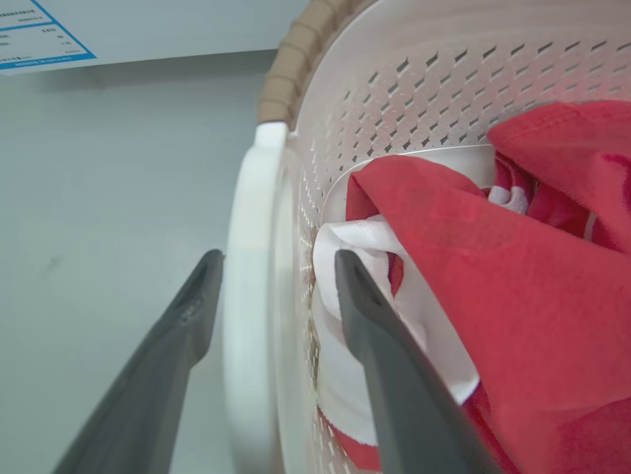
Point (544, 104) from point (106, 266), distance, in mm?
293 mm
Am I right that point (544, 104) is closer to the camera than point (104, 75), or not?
yep
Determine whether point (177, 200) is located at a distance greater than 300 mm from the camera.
nope
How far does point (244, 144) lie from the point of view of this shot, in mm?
245 mm
